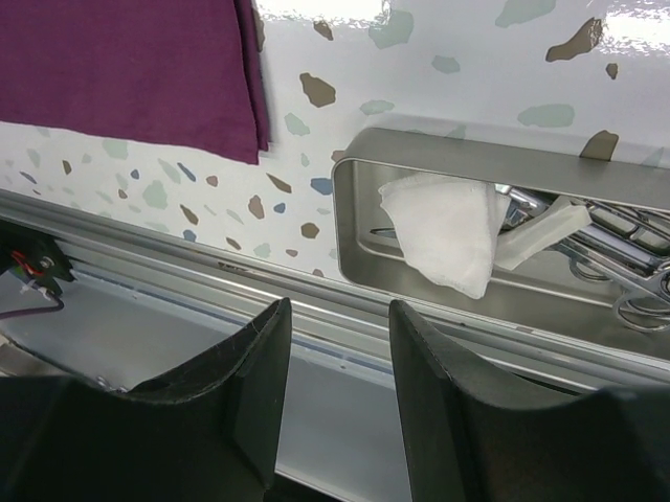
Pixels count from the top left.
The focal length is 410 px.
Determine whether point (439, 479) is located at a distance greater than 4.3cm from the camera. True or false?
true
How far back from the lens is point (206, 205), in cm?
29.4cm
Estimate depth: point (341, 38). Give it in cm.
17.7cm
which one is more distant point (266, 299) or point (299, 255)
point (266, 299)
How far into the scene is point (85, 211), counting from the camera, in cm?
36.6cm
